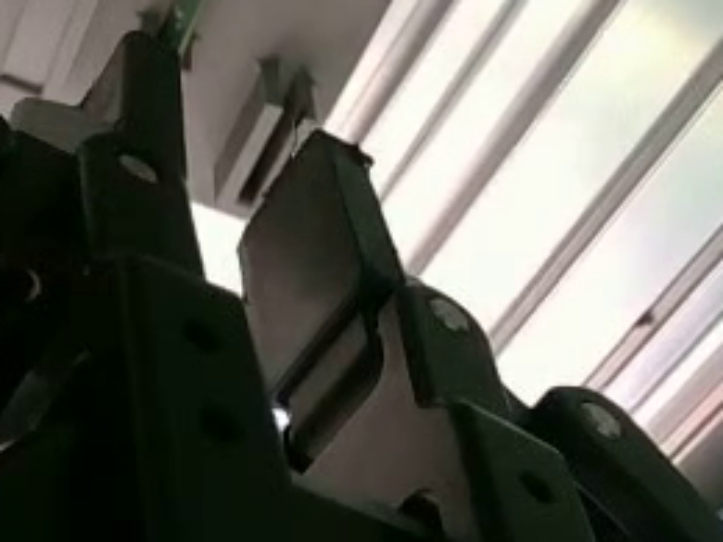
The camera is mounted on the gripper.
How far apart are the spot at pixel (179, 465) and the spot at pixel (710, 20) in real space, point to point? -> 27.5 cm
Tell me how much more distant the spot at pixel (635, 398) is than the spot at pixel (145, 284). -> 30.2 cm
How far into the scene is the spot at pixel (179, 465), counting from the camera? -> 7.7 cm
